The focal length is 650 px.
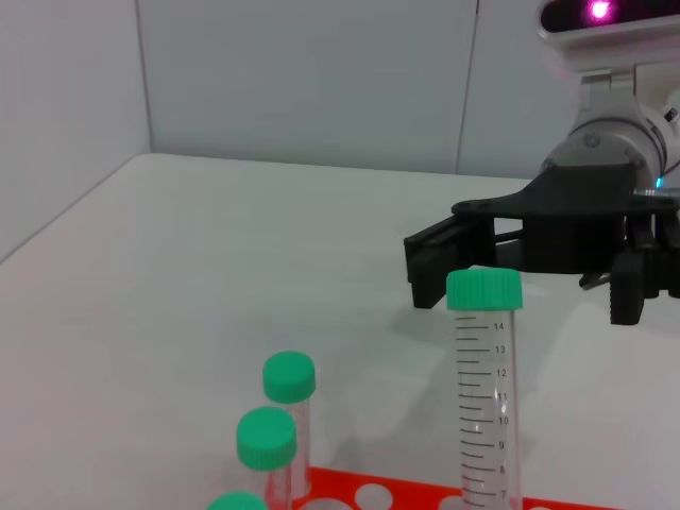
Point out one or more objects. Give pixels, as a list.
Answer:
- held tube [486,404]

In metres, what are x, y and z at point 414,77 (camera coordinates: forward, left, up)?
(0.710, -0.089, 0.198)

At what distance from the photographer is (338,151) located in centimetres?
76.4

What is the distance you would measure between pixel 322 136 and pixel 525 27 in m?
0.245

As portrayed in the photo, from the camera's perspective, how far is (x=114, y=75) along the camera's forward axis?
2.168 feet

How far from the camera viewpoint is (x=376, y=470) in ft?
1.191

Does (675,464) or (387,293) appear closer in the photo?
(675,464)

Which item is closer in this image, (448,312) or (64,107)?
(448,312)

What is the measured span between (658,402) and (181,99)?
0.572 metres

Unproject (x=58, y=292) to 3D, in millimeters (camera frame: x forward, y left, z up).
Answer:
(504, 212, -27)

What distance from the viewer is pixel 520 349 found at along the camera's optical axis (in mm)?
469

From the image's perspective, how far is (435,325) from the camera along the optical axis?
1.607 feet

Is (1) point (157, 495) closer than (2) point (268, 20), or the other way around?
(1) point (157, 495)

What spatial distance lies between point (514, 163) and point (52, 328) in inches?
20.66

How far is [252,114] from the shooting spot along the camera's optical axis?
2.453 ft

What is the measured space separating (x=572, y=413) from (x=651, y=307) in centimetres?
16.8

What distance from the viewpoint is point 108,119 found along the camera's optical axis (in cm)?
66.9

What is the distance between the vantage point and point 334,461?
0.366m
